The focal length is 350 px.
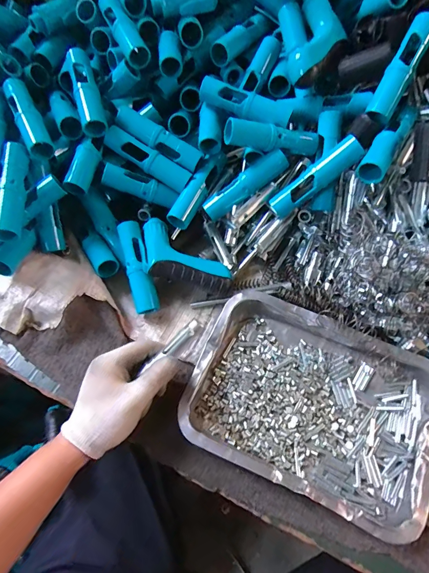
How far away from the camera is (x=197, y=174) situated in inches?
17.89

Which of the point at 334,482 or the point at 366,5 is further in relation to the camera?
the point at 366,5

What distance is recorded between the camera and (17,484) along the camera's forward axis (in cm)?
31.2

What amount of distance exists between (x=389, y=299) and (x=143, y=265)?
0.303m

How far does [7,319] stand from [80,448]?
203mm

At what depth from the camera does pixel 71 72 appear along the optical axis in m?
0.444

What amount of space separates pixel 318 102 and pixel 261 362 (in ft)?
1.110

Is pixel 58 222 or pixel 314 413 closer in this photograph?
pixel 314 413

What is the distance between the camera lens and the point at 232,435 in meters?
0.374

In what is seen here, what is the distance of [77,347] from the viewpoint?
429 millimetres

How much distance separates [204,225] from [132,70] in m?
0.219

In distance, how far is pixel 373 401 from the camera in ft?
1.274

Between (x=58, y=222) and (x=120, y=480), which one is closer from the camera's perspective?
(x=58, y=222)

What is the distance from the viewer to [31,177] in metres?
0.435

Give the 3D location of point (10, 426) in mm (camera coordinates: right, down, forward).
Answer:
(-341, 234, 578)

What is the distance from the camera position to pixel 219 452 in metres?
0.348

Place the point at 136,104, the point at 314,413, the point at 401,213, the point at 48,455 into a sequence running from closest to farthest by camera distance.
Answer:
the point at 48,455 < the point at 314,413 < the point at 401,213 < the point at 136,104

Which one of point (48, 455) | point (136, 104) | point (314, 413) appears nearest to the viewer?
point (48, 455)

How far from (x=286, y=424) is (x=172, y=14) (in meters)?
0.536

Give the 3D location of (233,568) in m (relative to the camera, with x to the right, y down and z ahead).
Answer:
(0.042, 0.615, 0.755)

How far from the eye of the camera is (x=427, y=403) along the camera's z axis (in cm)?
37.7

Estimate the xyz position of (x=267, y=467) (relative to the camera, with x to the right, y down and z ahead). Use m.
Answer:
(0.054, 0.182, 0.348)

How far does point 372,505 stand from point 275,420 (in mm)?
119
